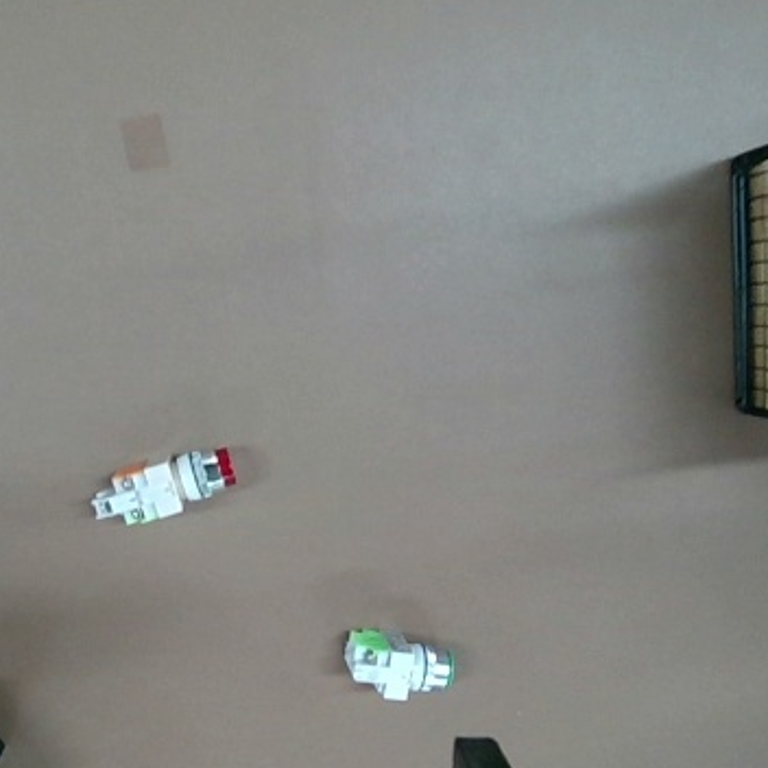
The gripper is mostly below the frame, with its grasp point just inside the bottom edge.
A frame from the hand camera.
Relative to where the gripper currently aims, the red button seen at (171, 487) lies 42 mm to the left and 8 mm up.
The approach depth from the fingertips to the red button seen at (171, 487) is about 319 mm.
